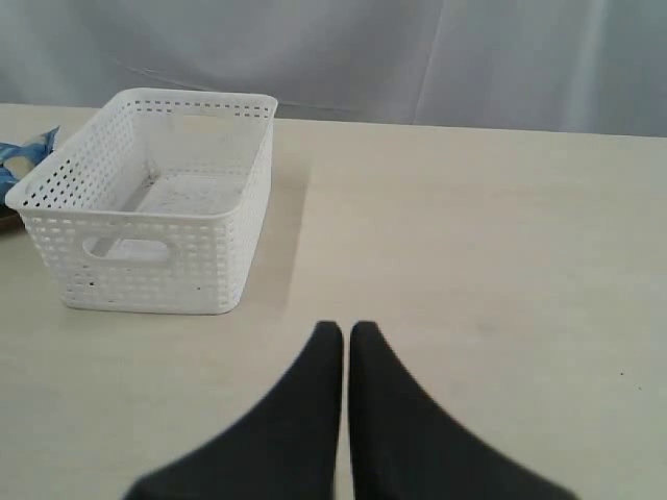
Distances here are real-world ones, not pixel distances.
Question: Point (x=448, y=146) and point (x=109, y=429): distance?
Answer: about 478 millimetres

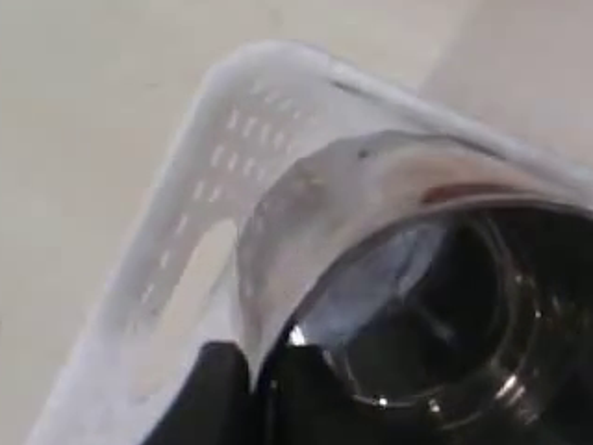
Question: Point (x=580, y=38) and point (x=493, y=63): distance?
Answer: about 24 millimetres

